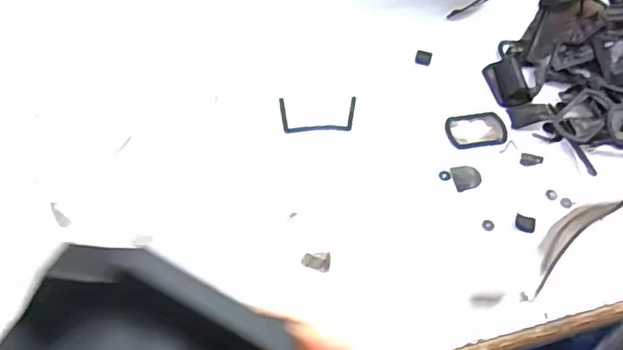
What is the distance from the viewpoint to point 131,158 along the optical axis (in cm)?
22.8

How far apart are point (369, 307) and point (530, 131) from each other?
0.102 m

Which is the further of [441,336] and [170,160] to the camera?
[170,160]

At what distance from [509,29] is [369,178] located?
0.106 meters

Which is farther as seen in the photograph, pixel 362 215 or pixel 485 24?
pixel 485 24

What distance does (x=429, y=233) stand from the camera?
217 mm

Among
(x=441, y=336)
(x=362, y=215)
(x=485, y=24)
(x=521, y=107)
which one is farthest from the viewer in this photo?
(x=485, y=24)

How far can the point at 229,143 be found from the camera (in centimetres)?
23.5

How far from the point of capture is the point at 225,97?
0.809ft

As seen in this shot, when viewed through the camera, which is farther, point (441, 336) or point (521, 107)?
point (521, 107)

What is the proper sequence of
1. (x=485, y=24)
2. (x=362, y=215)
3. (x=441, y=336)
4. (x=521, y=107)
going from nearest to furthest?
(x=441, y=336) < (x=362, y=215) < (x=521, y=107) < (x=485, y=24)

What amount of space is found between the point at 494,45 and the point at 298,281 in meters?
0.143

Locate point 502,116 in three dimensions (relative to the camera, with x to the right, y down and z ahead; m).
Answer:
(0.080, -0.024, 0.243)

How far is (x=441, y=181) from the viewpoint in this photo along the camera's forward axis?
0.228m

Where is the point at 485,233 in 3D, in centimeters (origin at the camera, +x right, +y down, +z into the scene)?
(6.5, 2.2, 21.7)

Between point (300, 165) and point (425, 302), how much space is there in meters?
0.071

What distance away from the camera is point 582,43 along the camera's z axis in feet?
0.842

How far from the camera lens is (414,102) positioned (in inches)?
9.70

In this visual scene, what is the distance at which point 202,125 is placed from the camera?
240mm

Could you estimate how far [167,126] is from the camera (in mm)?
239

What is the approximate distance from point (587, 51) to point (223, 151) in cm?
16.4

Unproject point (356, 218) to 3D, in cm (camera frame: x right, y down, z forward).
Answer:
(1.7, 1.6, 21.9)

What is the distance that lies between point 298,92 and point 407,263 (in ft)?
0.284
